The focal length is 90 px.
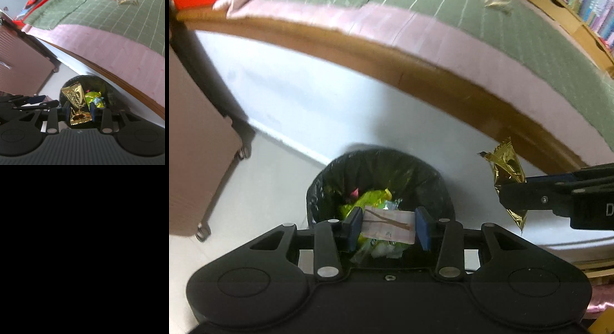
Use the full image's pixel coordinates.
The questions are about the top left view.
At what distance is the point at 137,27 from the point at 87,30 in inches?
4.64

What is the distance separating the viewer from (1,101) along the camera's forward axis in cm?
15.3

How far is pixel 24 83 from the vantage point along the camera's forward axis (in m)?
0.780

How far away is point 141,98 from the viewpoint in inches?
5.38

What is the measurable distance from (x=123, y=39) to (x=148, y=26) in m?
0.085

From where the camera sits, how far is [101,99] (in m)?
0.514

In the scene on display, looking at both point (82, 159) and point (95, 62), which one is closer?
point (82, 159)

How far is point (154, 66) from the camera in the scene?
5.13 inches

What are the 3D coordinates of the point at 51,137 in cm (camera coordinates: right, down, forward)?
(-1.9, 3.4, 4.9)

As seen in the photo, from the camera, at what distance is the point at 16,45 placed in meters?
0.526

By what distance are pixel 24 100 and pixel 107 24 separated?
27.0cm

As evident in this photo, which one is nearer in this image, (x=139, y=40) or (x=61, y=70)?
(x=139, y=40)

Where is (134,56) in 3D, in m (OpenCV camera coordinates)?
(0.093, -0.047, 0.148)

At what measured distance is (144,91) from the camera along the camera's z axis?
0.130m

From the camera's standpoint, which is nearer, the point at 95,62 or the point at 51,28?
the point at 95,62

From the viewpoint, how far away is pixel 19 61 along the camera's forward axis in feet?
2.033

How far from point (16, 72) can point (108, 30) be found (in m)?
0.772
